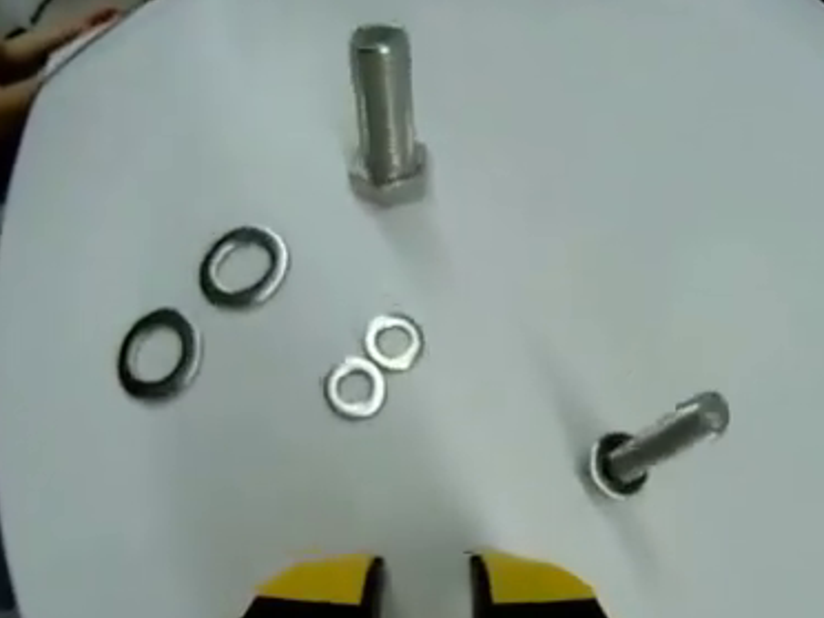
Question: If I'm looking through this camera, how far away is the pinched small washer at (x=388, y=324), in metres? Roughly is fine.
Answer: 0.16 m

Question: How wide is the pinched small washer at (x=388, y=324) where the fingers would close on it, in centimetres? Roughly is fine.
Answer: 2 cm

